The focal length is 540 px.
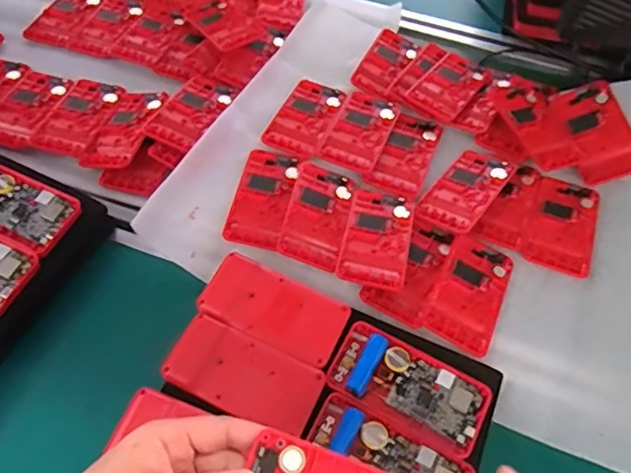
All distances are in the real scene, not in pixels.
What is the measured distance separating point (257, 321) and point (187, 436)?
0.495 ft

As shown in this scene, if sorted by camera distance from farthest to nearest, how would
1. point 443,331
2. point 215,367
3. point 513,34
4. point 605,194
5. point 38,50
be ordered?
point 513,34 → point 38,50 → point 605,194 → point 443,331 → point 215,367

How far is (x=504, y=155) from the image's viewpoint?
60.6cm

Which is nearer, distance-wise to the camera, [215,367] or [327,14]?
[215,367]

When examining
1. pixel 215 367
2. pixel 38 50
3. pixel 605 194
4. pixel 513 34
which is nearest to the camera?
pixel 215 367

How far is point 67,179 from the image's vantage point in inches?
20.62

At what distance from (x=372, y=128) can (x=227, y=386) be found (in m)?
0.329

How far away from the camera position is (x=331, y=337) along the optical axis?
1.481 feet

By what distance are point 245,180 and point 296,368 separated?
206 millimetres

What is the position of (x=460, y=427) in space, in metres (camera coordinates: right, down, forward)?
(0.112, 0.148, 0.426)

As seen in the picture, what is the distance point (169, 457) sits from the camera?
0.990ft

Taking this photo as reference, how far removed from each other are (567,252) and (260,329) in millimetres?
309

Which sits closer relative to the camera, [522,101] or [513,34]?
[522,101]

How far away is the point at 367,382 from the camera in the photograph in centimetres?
43.8

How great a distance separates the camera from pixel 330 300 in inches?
18.41

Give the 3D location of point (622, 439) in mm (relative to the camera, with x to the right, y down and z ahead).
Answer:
(238, 158, 433)

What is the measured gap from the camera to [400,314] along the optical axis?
0.482 m

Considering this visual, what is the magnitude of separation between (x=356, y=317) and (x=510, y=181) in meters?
0.246

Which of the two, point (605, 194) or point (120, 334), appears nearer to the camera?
point (120, 334)

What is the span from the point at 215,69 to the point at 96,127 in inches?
6.05

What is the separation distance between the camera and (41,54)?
64.5 centimetres

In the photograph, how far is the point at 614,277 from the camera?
20.42 inches

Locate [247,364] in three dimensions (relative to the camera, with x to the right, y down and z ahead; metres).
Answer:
(-0.055, 0.102, 0.431)
